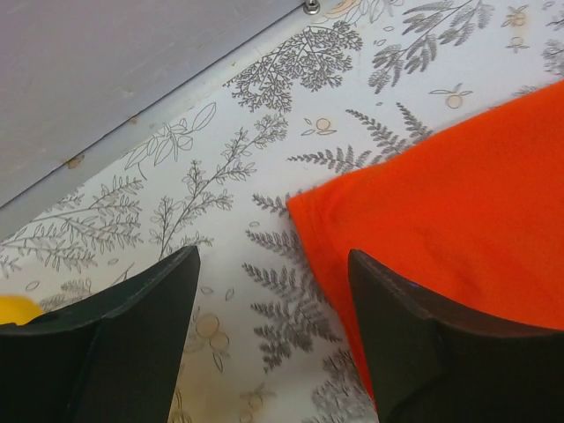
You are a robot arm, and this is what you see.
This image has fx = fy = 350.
**Question:** How far off is the spot at [383, 293] from whoever took this picture? A rough figure will do.
**Answer:** around 4 inches

**Question:** Is the separation between the spot at [22, 328] and the camera under 6.2 inches?
**Answer:** yes

**Question:** What distance is the spot at [97, 340] from the camera at? A rough figure will do.
**Answer:** around 3 inches

**Question:** Estimate how far from the lens the spot at [553, 288] is. A rough figure will do.
**Answer:** around 6 inches

**Question:** What's the camera's distance to the spot at [85, 30]? A rough figure will do.
**Answer:** around 6 inches

**Question:** What depth would a depth sensor at the camera report for the spot at [181, 81]? A rough figure will do.
**Answer:** around 9 inches

